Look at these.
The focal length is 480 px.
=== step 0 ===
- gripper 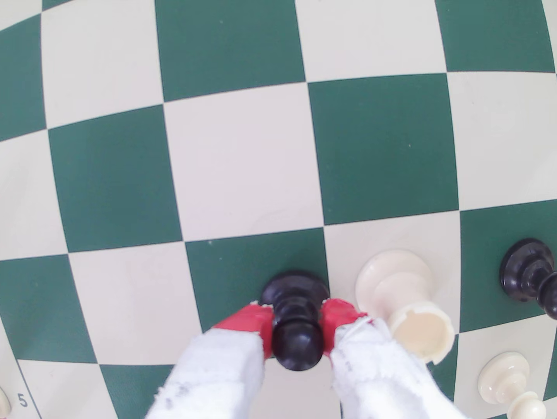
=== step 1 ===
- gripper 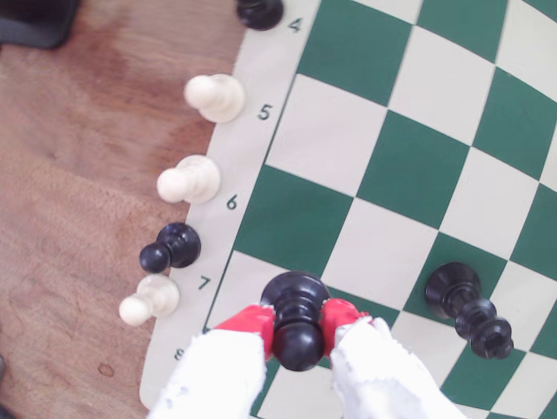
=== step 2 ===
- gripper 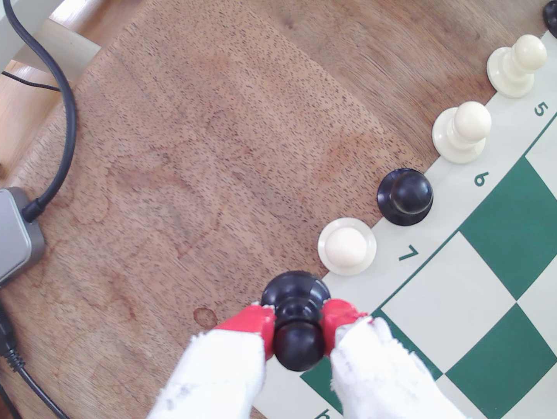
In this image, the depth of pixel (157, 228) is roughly 0.16 meters.
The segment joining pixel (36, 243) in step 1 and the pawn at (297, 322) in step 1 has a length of 0.15 meters.
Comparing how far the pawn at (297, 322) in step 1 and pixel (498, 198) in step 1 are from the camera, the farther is pixel (498, 198) in step 1.
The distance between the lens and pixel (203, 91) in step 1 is 0.15 meters.
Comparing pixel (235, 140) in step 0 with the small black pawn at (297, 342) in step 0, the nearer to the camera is the small black pawn at (297, 342) in step 0.
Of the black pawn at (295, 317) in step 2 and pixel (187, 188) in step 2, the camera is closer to the black pawn at (295, 317) in step 2.
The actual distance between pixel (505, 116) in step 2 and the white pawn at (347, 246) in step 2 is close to 0.07 meters.
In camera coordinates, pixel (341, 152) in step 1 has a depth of 0.18 meters.
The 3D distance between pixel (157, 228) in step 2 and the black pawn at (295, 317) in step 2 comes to 0.07 meters.
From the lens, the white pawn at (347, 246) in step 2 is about 0.15 meters away.
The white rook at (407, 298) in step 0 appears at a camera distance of 0.10 meters.
